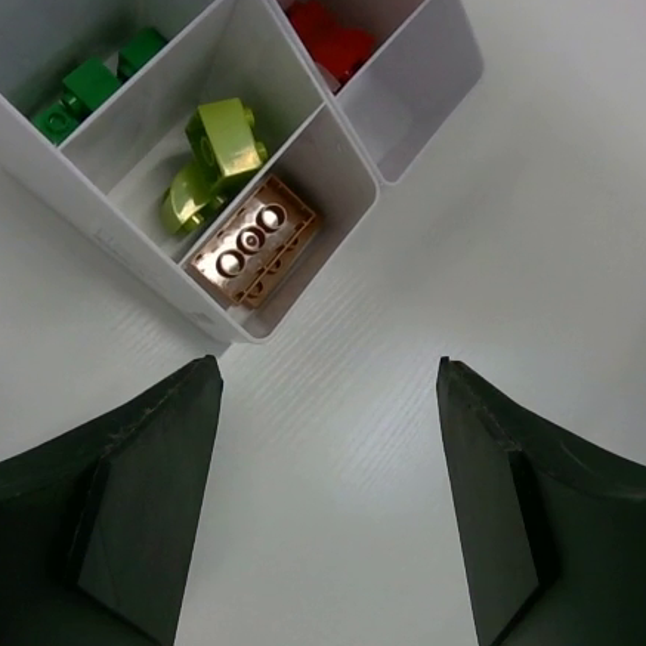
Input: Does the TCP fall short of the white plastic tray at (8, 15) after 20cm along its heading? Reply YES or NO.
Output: NO
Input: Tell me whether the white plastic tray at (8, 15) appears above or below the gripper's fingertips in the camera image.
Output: above
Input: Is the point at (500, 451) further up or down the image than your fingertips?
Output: down
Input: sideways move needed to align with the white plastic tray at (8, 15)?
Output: 10.7cm to the left
